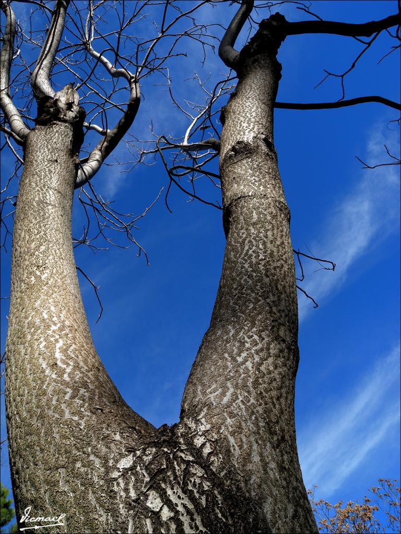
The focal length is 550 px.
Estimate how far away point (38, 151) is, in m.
1.941
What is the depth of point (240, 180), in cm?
170.3
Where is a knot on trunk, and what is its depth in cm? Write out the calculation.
Position in the image: (264, 42)
Opposite edges: (238, 76), (284, 16)
Size in pixels = sqrt((284 - 238)^2 + (76 - 16)^2) = 76 px
Physical size ≈ 29.0 cm
Distance = focal length * physical size / size in pixels = 550 * 29.0 / 76 = 209.9 cm
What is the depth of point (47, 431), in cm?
128.3
